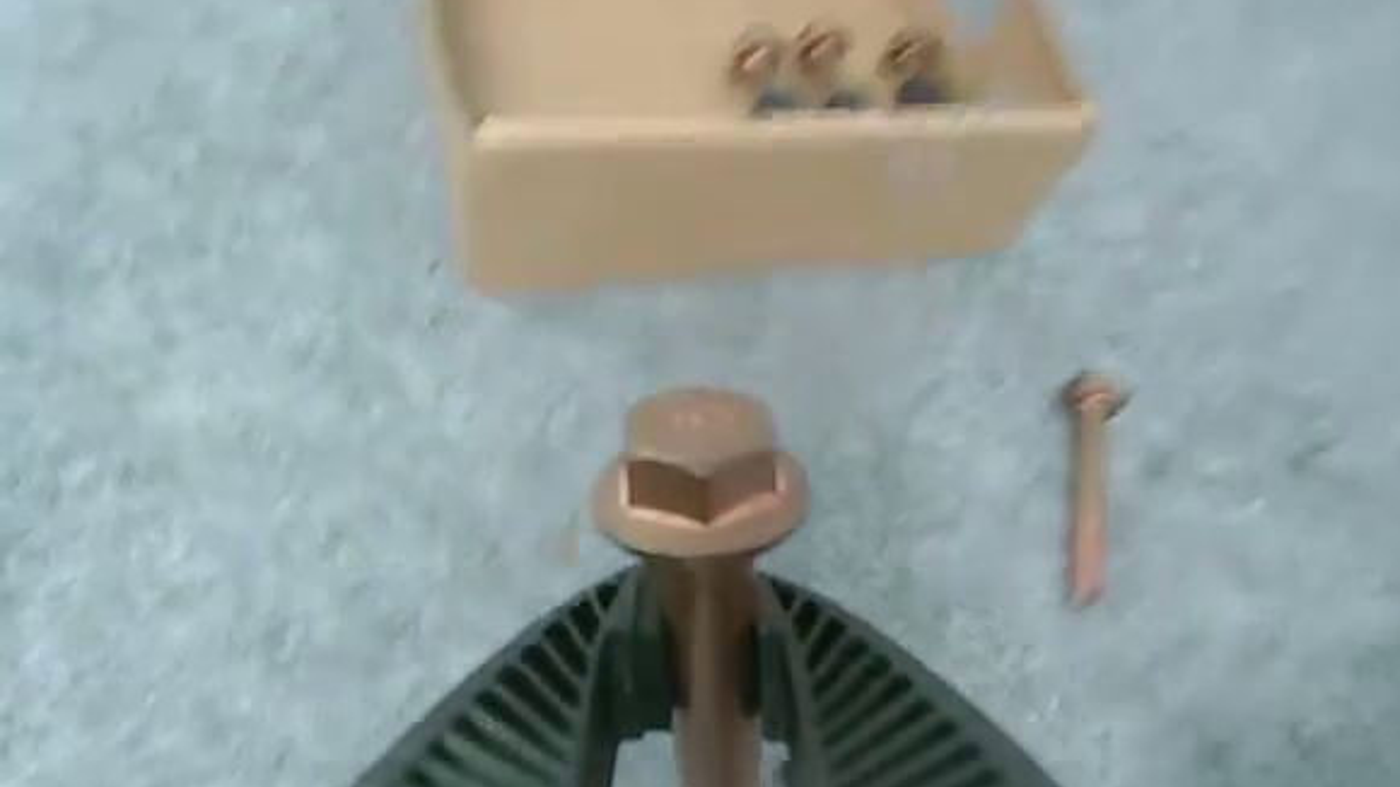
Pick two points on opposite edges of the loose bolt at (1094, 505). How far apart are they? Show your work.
True span ≈ 7.6 cm
Opposite edges: (1094, 372), (1094, 602)
Apparent span = 602 - 372 = 230 px
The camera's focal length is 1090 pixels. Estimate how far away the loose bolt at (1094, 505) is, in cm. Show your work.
Depth = focal length * true span / apparent span = 1090 * 7.6 / 230 = 36.0 cm
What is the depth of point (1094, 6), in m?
0.470
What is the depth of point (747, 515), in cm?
10.2
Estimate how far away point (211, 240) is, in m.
0.314
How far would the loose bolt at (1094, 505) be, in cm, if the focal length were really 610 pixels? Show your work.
Depth = focal length * true span / apparent span = 610 * 7.6 / 230 = 20.2 cm
